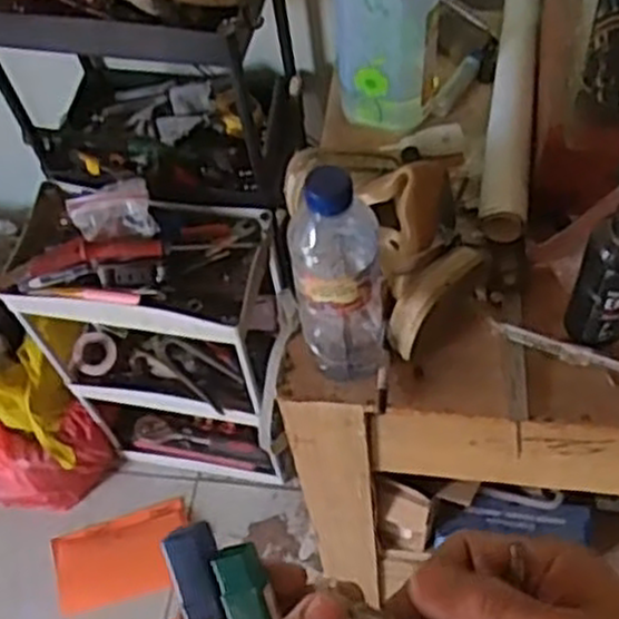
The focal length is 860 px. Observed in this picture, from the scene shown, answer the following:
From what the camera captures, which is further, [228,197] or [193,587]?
[228,197]

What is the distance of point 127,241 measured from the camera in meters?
1.063

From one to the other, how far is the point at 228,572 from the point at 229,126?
0.877 meters

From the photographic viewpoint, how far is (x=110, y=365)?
128.5cm

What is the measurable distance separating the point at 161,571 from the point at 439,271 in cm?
90.2

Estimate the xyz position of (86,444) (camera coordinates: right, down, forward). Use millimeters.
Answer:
(-361, 219, 1400)

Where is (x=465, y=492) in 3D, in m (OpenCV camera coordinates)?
(0.165, 0.194, 0.899)

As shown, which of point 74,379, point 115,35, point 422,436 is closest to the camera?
point 422,436

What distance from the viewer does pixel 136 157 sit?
113.2 centimetres

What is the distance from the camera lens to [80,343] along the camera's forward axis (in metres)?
1.284

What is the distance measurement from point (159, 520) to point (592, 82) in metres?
1.062

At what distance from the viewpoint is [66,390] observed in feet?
4.482

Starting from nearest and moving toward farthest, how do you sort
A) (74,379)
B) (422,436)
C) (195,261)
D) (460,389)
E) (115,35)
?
1. (460,389)
2. (422,436)
3. (115,35)
4. (195,261)
5. (74,379)

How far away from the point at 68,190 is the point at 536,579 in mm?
932

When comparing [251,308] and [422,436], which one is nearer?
[422,436]

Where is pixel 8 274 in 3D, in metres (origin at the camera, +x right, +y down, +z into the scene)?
(-0.365, -0.042, 1.064)

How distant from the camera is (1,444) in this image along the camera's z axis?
142.8cm

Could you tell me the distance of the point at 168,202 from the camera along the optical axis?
3.575ft

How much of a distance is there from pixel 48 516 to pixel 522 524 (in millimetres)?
822

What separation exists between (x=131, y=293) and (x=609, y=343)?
569mm

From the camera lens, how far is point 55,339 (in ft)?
4.274

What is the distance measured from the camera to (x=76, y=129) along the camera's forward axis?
1.183 meters

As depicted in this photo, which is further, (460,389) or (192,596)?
(460,389)
